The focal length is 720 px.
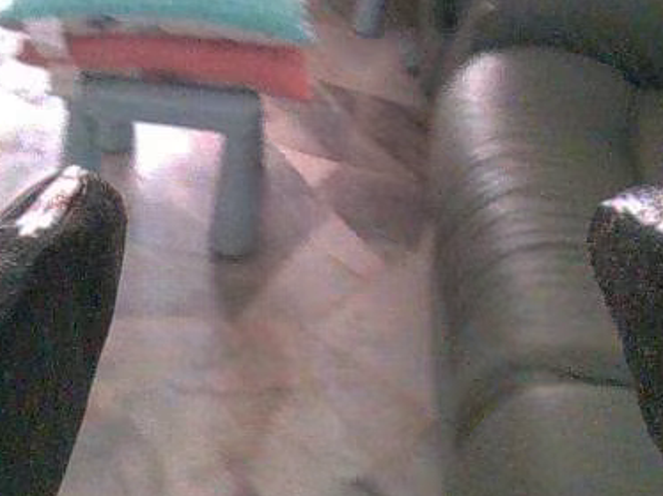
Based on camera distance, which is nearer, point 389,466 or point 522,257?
point 522,257

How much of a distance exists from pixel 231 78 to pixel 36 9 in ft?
0.960

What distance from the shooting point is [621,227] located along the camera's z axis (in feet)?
0.313

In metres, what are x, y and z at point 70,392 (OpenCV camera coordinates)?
(-0.031, 0.017, 0.087)

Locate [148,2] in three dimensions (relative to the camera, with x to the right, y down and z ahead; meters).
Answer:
(-0.259, -0.347, 0.978)

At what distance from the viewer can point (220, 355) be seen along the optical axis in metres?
1.106

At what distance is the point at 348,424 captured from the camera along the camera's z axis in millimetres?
1059

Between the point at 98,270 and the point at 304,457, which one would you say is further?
the point at 304,457

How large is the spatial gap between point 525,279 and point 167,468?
1.772ft

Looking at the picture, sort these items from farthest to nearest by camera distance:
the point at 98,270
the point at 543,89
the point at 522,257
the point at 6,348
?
1. the point at 543,89
2. the point at 522,257
3. the point at 98,270
4. the point at 6,348

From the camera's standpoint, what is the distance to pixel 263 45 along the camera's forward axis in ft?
3.376

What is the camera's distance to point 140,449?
980 mm

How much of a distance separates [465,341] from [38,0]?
731 millimetres

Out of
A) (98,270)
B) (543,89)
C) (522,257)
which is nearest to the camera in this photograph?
(98,270)

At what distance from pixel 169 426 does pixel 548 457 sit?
1.909 ft

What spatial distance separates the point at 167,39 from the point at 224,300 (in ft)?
1.407

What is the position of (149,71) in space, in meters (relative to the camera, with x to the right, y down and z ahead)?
(-0.275, -0.268, 1.058)

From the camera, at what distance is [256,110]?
3.564 feet

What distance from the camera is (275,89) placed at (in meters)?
1.084

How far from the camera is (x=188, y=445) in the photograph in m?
0.996

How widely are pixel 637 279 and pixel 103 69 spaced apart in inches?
41.64

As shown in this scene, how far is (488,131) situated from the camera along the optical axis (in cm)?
88.6

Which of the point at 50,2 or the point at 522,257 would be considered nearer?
the point at 522,257
